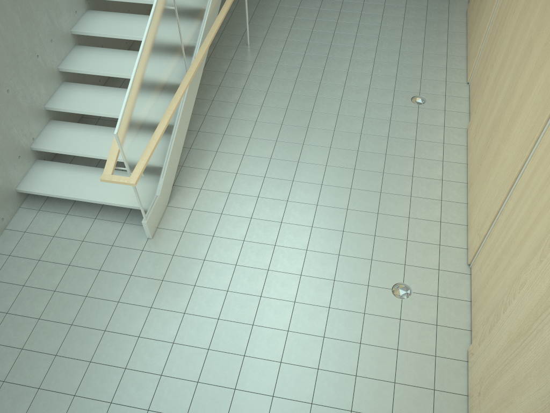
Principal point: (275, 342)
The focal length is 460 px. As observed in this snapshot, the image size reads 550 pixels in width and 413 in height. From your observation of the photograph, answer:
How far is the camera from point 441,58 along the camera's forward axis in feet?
20.6

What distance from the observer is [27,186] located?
15.8 feet

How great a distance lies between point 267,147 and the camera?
5.36 metres

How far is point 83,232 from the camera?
472 cm

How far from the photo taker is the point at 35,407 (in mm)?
3735

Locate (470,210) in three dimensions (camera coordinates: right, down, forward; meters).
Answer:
(2.00, -1.35, 4.66)

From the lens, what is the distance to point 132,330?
4098 millimetres

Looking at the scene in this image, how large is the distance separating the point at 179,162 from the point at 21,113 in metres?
1.63

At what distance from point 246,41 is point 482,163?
410cm

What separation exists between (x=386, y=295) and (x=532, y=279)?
1.50 m

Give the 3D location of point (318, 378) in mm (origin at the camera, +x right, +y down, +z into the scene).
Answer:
(368, 294, 3832)

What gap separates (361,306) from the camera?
13.8 ft

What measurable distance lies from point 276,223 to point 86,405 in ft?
8.36

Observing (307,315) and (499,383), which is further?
(307,315)

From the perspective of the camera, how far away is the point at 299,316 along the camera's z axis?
4151 millimetres

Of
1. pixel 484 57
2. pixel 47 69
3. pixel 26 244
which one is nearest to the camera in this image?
pixel 26 244

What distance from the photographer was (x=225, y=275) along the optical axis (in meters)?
4.41

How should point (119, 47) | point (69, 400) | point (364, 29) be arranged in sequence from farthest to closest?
1. point (364, 29)
2. point (119, 47)
3. point (69, 400)

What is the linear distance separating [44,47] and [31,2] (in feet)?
1.27

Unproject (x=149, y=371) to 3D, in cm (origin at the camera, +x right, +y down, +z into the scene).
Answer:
(-107, 24, 389)

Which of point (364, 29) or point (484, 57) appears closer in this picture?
point (484, 57)

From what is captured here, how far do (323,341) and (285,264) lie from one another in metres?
0.93

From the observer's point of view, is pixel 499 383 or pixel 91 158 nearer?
pixel 499 383
